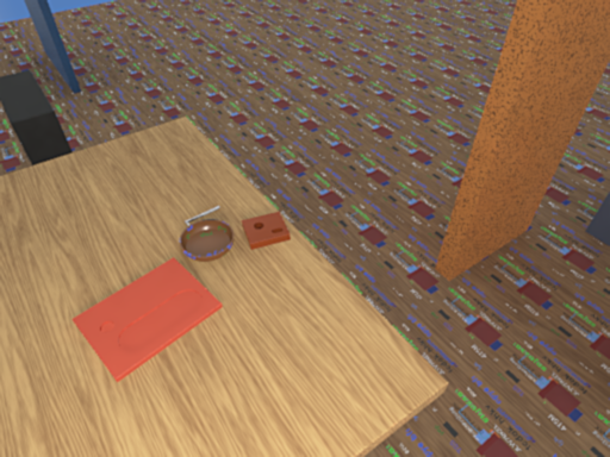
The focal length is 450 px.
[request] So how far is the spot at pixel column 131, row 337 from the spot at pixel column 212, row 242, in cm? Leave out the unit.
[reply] 20.3
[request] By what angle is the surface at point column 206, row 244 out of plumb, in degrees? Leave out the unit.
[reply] 90
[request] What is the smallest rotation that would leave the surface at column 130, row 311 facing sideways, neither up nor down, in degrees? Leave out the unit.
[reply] 90
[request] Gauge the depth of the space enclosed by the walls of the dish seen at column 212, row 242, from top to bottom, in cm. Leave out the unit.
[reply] 1.6
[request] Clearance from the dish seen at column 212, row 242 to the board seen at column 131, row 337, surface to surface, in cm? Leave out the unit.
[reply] 1.6
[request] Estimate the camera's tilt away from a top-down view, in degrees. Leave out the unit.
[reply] 46
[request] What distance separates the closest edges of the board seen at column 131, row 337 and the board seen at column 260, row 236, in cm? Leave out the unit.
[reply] 10.4
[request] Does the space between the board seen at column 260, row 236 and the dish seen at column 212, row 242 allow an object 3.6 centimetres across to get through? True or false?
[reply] false
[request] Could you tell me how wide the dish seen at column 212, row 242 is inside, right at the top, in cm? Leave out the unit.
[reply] 8.4
